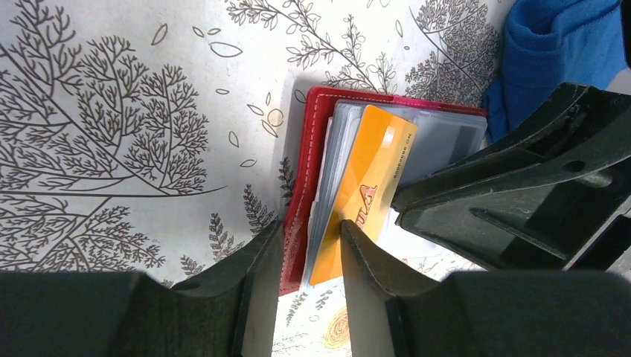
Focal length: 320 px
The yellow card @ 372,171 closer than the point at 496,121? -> yes
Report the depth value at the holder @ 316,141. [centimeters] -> 13.8 cm
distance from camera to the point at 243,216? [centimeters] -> 13.8 cm
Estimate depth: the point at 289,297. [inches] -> 6.9 in
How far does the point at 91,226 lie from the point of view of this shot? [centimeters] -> 10.4 cm
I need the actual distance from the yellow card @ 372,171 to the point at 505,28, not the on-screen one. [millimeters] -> 135 mm
